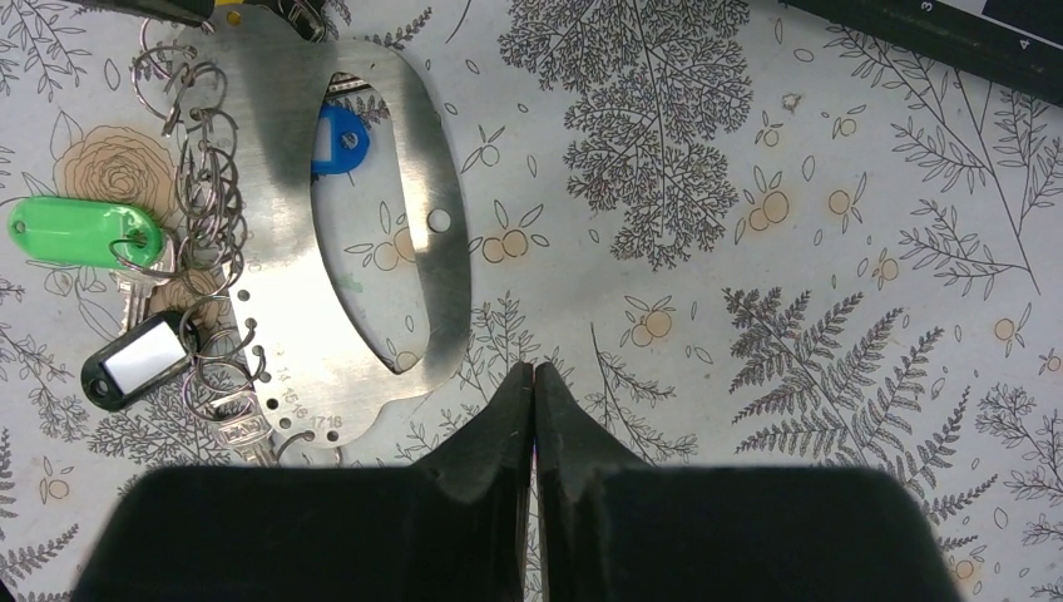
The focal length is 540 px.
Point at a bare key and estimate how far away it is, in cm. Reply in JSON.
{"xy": [138, 285], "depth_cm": 18.7}
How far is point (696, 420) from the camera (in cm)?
21.1
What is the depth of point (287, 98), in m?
0.180
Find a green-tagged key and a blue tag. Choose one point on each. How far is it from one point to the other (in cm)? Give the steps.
Green-tagged key: pixel (68, 231), depth ≈ 17.9 cm
Blue tag: pixel (345, 124), depth ≈ 18.2 cm
Gap across the image ≈ 9.9 cm
Depth gap = 18.2 - 17.9 = 0.3 cm
Distance = sqrt(gap across the image^2 + depth gap^2) = sqrt(9.9^2 + 0.3^2) = 9.9 cm
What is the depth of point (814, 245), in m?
0.201
